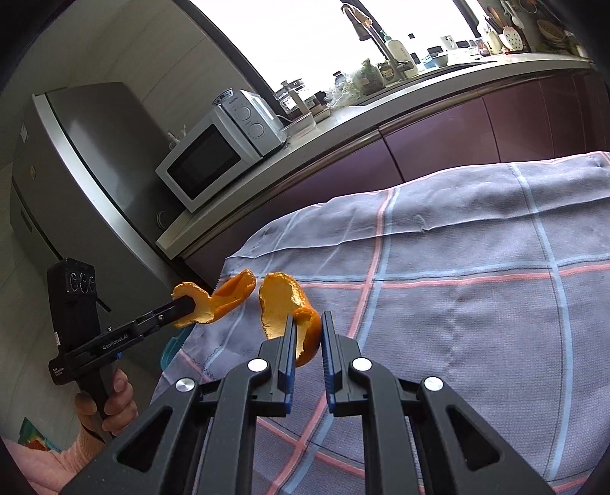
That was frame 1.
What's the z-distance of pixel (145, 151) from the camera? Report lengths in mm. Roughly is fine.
759
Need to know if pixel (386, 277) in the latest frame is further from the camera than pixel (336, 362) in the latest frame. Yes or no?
yes
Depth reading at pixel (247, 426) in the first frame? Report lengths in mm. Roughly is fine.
51
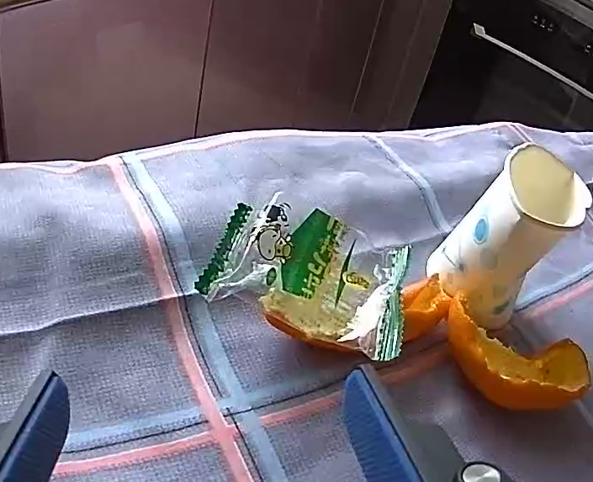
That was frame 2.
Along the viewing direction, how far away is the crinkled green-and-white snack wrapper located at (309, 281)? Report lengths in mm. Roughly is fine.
196
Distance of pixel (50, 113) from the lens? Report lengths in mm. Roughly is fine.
522
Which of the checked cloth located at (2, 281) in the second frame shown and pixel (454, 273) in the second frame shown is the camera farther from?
pixel (454, 273) in the second frame shown
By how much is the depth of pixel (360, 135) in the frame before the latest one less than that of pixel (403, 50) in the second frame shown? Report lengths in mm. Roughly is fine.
1021
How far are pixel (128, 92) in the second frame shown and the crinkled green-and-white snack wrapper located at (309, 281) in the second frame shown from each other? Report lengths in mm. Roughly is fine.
516
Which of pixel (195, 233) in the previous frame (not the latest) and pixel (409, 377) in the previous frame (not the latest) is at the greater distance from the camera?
pixel (195, 233) in the previous frame (not the latest)
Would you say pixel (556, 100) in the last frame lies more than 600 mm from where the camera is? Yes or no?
yes
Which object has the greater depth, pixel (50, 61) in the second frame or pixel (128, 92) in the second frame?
pixel (128, 92) in the second frame
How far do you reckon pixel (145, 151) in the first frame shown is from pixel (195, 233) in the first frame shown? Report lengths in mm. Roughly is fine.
556
